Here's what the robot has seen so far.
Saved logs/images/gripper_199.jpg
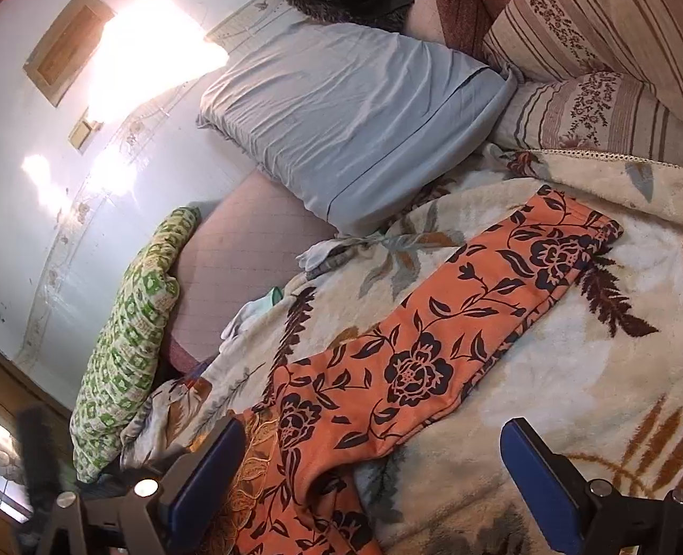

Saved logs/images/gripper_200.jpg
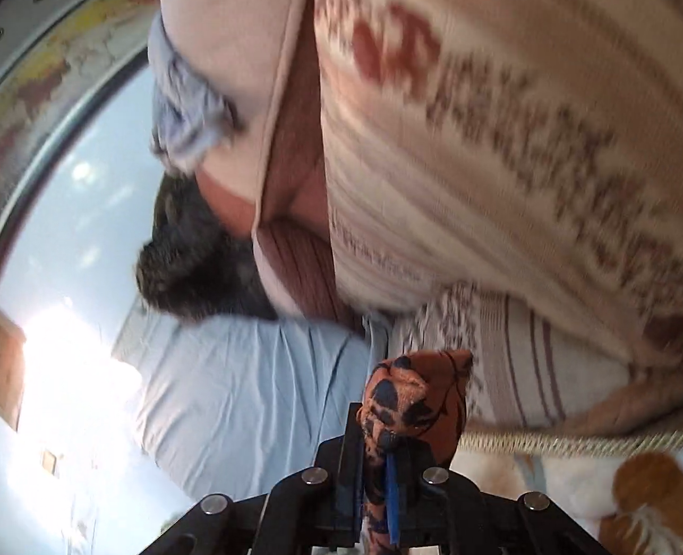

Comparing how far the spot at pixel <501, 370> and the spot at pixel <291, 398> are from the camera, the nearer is the spot at pixel <501, 370>.
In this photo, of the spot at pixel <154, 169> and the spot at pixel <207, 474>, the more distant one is the spot at pixel <154, 169>.
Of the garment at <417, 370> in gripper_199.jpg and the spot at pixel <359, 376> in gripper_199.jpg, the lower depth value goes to the garment at <417, 370> in gripper_199.jpg.
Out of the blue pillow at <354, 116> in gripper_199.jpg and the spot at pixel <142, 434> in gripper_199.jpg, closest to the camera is the blue pillow at <354, 116> in gripper_199.jpg.
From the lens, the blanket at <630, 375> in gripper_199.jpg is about 14 cm away.
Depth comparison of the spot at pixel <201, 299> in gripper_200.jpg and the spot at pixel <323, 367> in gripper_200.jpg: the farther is the spot at pixel <201, 299> in gripper_200.jpg.
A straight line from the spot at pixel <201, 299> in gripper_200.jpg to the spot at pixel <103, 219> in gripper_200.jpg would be 45 cm long.
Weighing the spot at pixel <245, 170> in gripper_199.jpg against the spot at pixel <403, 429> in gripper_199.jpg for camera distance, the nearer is the spot at pixel <403, 429> in gripper_199.jpg.
